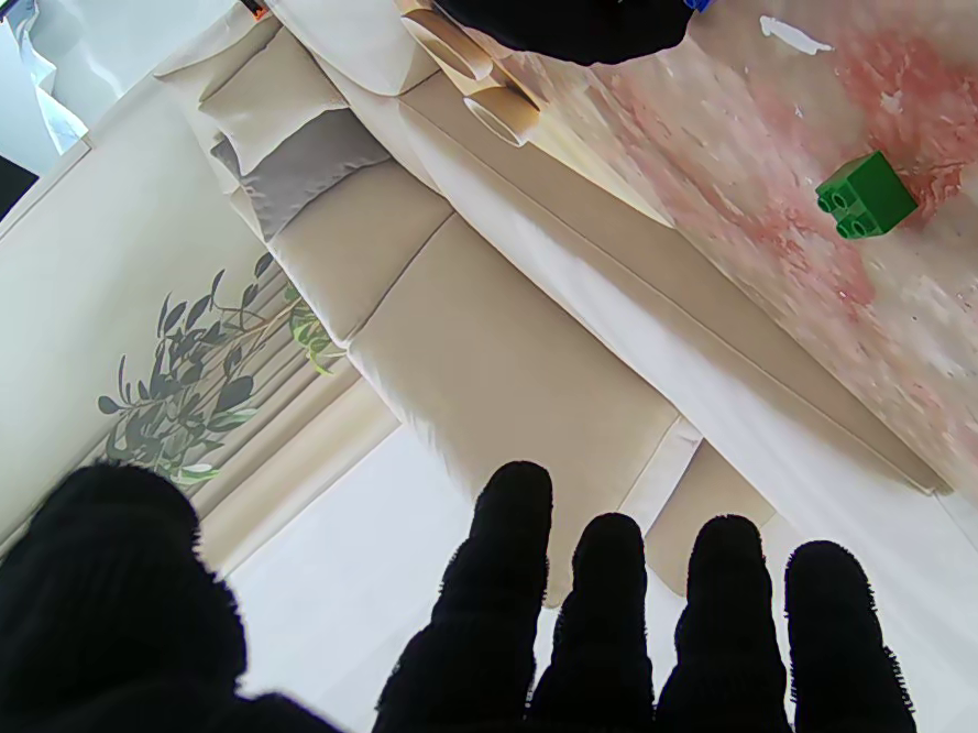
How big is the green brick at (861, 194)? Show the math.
Actual size: about 3.5 cm
Edges: (842, 167), (888, 232)
Size in the image = sqrt((888 - 842)^2 + (232 - 167)^2) = 80 px
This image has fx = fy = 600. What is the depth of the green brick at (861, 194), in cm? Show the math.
Distance = focal length * actual size / size in the image = 600 * 3.5 / 80 = 26.2 cm
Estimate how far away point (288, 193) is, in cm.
78.2
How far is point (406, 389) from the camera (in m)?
0.651
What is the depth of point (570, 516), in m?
0.582
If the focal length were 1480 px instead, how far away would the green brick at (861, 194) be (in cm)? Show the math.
Distance = focal length * actual size / size in the image = 1480 * 3.5 / 80 = 64.8 cm
